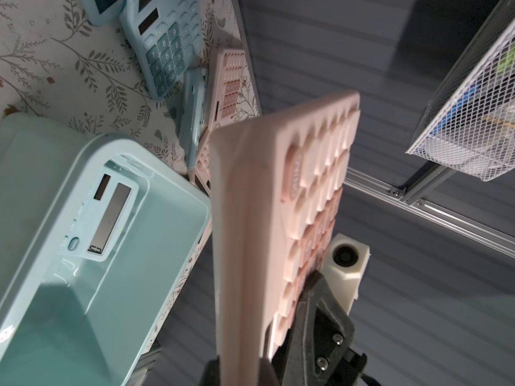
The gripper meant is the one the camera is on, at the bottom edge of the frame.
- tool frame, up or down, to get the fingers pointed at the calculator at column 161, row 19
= up
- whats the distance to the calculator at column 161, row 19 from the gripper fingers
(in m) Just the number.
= 0.353
